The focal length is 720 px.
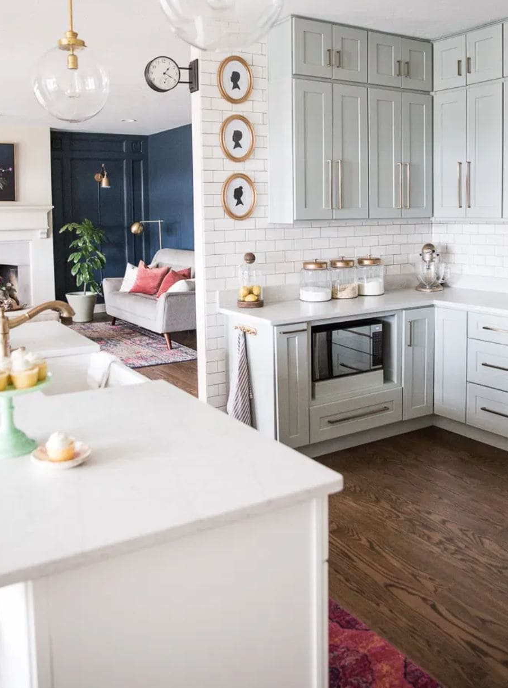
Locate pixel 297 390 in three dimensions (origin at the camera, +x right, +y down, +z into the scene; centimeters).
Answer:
(25, 27, 422)

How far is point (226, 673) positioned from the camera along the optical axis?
1.71 m

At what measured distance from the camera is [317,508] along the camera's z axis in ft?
5.75

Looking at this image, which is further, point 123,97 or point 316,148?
point 123,97

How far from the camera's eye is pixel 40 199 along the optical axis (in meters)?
9.83

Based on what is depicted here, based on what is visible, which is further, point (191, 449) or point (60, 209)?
point (60, 209)

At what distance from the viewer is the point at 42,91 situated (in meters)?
2.29

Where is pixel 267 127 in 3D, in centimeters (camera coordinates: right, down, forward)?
(8, -139, 458)

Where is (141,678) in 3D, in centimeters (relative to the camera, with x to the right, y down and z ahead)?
(-24, 72, 159)

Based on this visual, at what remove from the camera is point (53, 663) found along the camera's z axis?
1458mm

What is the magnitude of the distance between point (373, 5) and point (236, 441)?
10.3ft

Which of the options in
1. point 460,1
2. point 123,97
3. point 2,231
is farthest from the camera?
point 2,231

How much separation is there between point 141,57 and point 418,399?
3.22 metres

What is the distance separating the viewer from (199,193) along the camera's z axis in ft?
14.4

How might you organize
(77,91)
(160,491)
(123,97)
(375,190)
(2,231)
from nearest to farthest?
(160,491) → (77,91) → (375,190) → (123,97) → (2,231)

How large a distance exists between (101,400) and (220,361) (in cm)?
220

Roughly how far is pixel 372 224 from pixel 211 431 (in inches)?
134

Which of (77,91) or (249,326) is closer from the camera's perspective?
(77,91)

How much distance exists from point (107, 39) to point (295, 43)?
1.34 meters

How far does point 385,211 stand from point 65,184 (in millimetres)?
6585

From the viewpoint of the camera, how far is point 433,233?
218 inches

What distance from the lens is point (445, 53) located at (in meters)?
4.92

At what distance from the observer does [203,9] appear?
146cm
